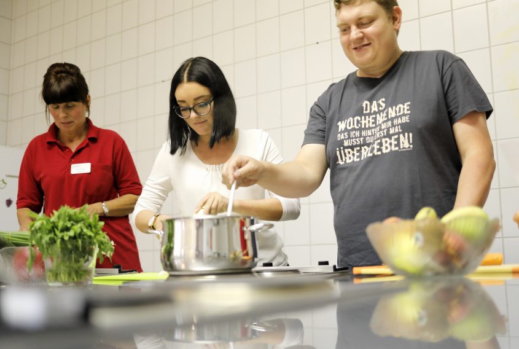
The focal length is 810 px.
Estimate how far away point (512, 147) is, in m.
1.836
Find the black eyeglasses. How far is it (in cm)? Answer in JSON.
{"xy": [195, 108], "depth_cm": 286.1}
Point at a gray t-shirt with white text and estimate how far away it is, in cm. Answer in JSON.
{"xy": [393, 142], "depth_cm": 234.2}
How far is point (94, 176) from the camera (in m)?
3.390
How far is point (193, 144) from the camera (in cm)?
301.1
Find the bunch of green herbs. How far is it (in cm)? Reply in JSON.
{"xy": [69, 242], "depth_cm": 185.6}
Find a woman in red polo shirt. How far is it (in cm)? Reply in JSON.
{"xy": [79, 166], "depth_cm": 341.2}
